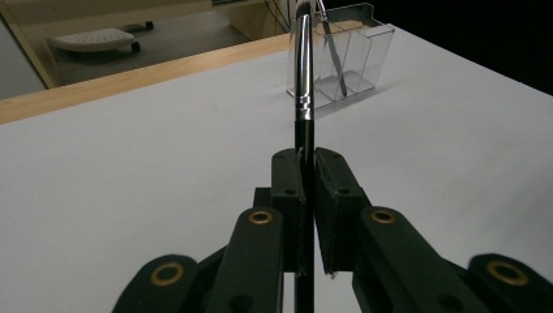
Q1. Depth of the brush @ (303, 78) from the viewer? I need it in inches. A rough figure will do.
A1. 4 inches

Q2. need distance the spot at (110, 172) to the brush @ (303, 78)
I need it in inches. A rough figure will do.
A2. 10 inches

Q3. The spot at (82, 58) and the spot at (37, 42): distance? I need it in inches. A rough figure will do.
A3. 16 inches

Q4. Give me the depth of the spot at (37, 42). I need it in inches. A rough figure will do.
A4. 49 inches

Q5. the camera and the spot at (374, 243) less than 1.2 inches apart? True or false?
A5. False

